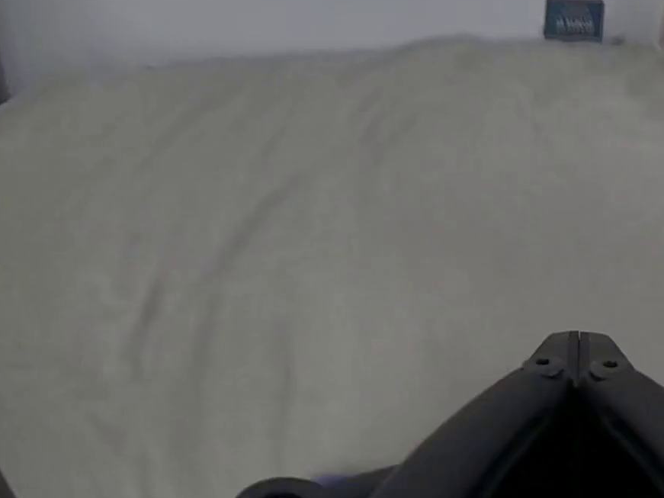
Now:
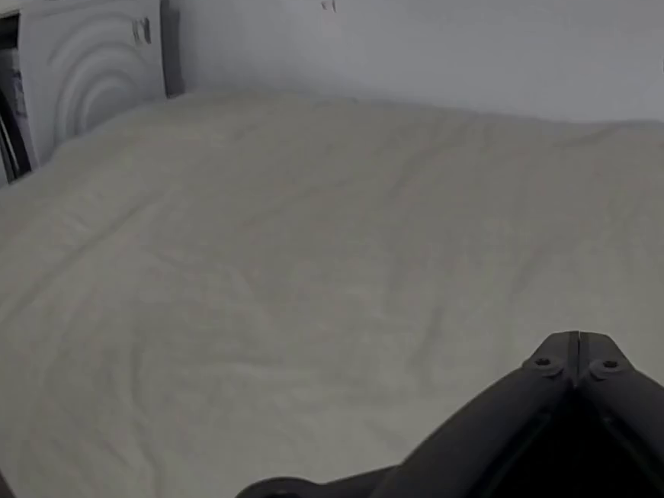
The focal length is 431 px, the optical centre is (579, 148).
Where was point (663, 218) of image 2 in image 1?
[425, 138]
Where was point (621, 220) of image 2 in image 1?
[373, 148]
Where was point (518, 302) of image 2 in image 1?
[227, 261]
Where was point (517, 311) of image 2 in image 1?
[223, 272]
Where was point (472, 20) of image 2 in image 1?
out of view
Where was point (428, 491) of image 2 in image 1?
on the gripper
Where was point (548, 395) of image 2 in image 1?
on the gripper
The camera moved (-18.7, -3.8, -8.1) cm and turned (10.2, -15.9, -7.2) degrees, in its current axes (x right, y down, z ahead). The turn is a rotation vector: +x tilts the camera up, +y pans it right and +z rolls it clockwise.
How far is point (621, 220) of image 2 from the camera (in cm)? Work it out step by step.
Same point in image 1: (373, 148)
Lens distortion: too large to triangulate
Depth ≈ 66.0 cm
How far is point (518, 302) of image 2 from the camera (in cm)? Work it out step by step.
Same point in image 1: (227, 261)
Lens distortion: too large to triangulate
Depth ≈ 45.5 cm
